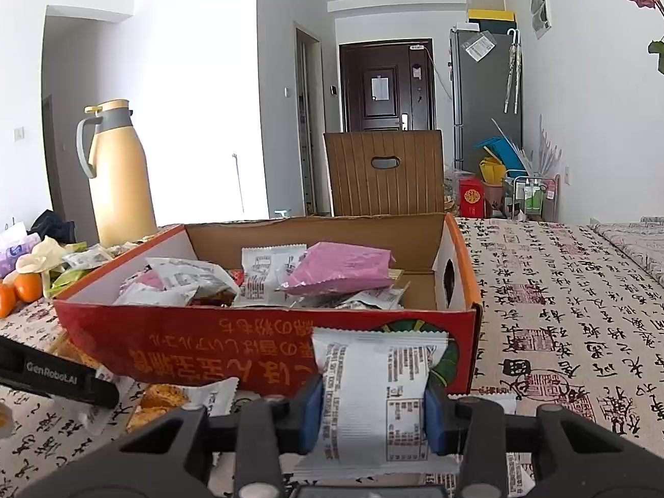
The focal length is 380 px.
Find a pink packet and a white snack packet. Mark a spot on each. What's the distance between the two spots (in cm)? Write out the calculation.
Pink packet: at (329, 267), depth: about 24.1 cm
White snack packet: at (174, 272), depth: about 28.4 cm
Difference across the image: about 13.7 cm
Depth difference = 28.4 - 24.1 = 4.3 cm
Total distance = sqrt(difference across the image^2 + depth difference^2) = sqrt(13.7^2 + 4.3^2) = 14.4 cm
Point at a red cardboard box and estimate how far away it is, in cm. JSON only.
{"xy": [146, 343], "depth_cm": 22.1}
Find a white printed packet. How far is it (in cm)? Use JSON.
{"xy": [375, 375], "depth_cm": 12.9}
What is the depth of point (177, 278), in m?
0.279
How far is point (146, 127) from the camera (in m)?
2.632
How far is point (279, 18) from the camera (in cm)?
251.3
